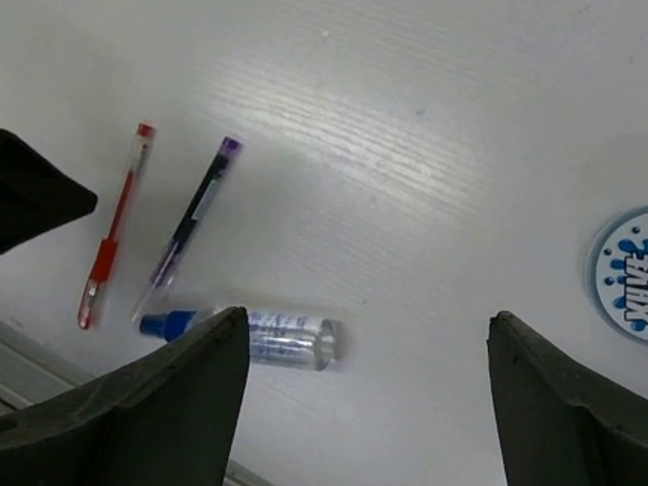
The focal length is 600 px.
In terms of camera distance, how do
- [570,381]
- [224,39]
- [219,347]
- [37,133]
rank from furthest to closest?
1. [37,133]
2. [224,39]
3. [219,347]
4. [570,381]

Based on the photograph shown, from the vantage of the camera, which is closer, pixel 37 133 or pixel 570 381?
pixel 570 381

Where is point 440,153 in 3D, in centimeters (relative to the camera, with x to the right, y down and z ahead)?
(6.9, -5.3, 34.6)

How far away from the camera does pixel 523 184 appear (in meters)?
0.329

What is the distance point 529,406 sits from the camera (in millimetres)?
98

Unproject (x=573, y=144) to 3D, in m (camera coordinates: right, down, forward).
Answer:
(0.139, -0.055, 0.319)

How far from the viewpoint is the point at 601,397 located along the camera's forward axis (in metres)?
0.085

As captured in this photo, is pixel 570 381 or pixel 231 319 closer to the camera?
pixel 570 381

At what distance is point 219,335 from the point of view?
12.7 centimetres

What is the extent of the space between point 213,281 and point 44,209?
10.9 centimetres

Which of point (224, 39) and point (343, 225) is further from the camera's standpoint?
point (224, 39)

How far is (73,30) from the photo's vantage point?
442mm

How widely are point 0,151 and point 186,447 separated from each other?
0.268 m

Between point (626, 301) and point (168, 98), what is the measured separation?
1.031 ft

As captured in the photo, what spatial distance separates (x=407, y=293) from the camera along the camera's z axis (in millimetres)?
355

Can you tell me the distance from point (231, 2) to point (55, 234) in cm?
20.9

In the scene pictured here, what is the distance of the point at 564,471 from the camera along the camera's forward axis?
0.079 meters

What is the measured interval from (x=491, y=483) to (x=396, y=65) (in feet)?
0.837

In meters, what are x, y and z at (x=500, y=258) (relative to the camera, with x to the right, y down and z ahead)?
(0.102, 0.009, 0.334)

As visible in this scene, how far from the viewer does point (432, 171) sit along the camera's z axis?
13.71 inches

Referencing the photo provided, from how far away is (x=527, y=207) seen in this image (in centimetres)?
32.8

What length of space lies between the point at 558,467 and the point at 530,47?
29.6 cm

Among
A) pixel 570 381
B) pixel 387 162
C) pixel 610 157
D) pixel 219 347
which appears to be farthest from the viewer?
pixel 387 162
